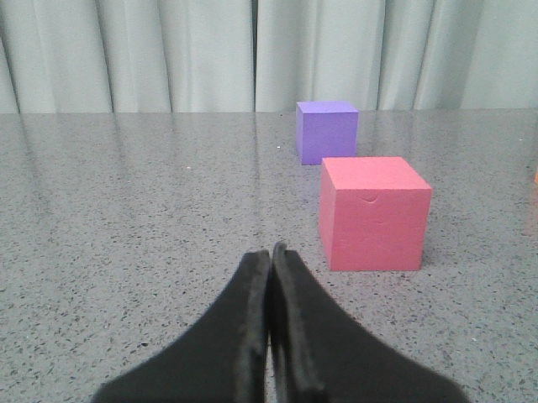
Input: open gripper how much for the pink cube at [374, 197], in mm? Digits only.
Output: 75
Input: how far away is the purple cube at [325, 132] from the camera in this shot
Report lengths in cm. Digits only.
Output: 44.9
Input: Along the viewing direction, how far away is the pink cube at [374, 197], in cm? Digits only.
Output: 25.2
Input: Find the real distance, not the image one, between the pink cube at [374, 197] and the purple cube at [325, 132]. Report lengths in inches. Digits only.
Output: 8.2
